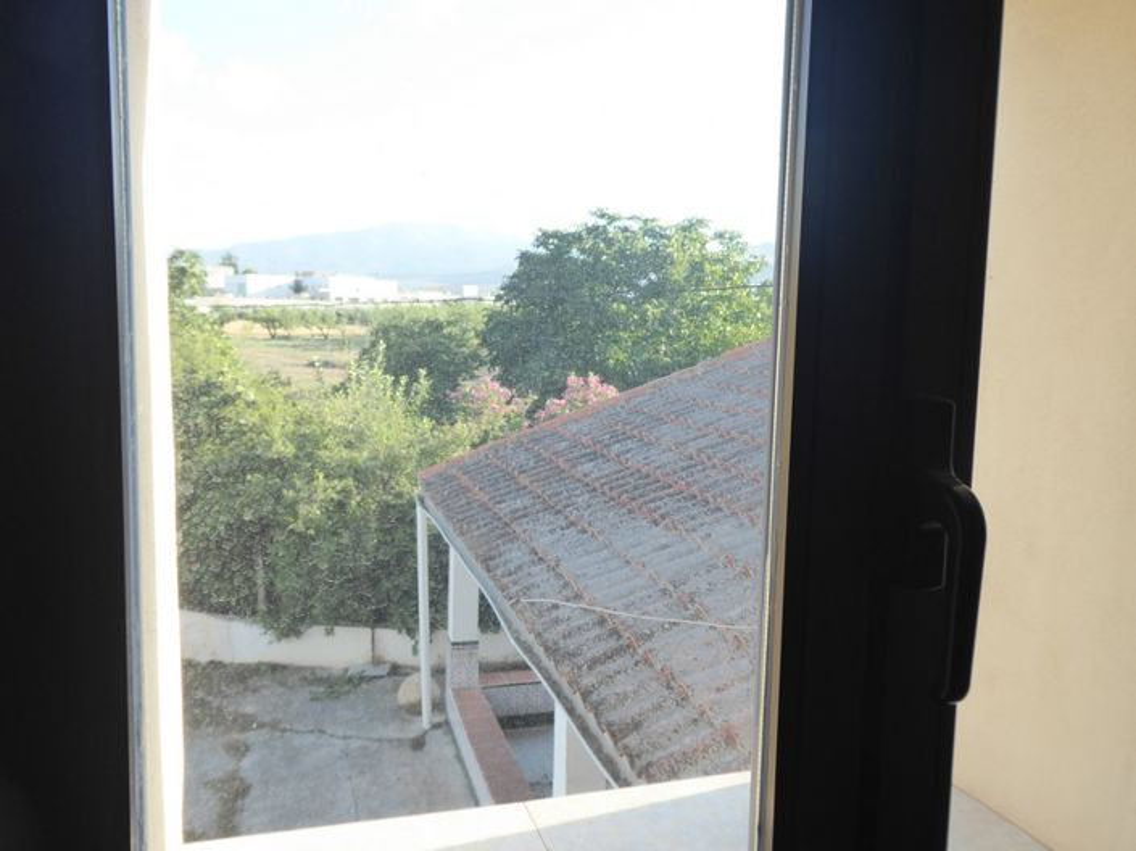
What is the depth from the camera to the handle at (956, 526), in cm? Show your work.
Edge pixels: (929, 395), (966, 696)
Real size across the view ≈ 18.8 cm
Size in pixels = √((966 − 929)² + (696 − 395)²) = 303 px
Focal length ≈ 950 px
Depth = focal length × real size ÷ size in pixels = 950 × 18.8 ÷ 303 = 58.9 cm
